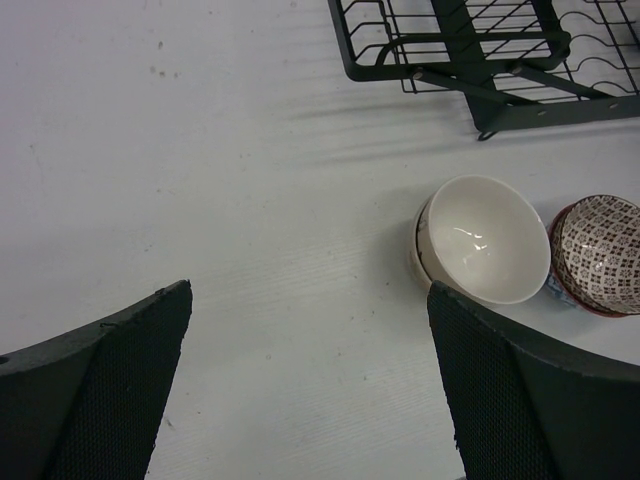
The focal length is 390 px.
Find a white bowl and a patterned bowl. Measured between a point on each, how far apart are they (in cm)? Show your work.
White bowl: pixel (483, 240), depth ≈ 38.5 cm
Patterned bowl: pixel (601, 227), depth ≈ 39.8 cm
Gap in the image plane ≈ 13.0 cm
Depth gap = 39.8 - 38.5 = 1.3 cm
Total distance = sqrt(gap in the image plane^2 + depth gap^2) = sqrt(13.0^2 + 1.3^2) = 13.1 cm
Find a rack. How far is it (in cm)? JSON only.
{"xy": [532, 65], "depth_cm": 34.1}
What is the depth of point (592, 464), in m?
0.062
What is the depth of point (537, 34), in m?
0.349
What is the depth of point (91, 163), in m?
0.372
